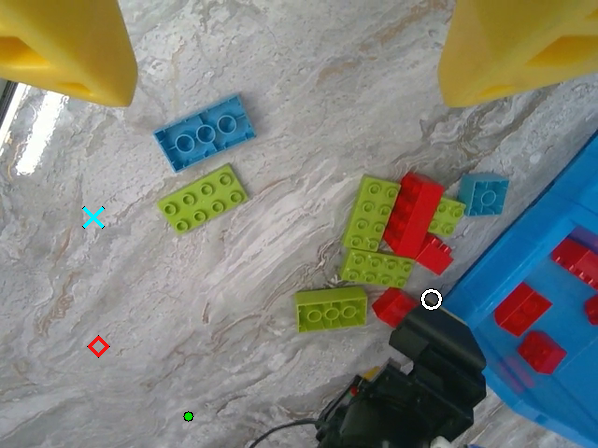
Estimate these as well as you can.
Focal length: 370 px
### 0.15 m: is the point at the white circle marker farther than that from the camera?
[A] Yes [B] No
[A]

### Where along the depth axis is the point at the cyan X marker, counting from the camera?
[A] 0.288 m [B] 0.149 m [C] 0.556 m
[A]

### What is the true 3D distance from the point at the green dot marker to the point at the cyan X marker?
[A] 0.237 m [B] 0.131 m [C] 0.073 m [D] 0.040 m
[A]

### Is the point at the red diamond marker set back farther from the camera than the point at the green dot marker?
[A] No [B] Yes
[A]

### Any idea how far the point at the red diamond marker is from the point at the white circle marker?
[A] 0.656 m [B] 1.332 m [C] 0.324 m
[C]

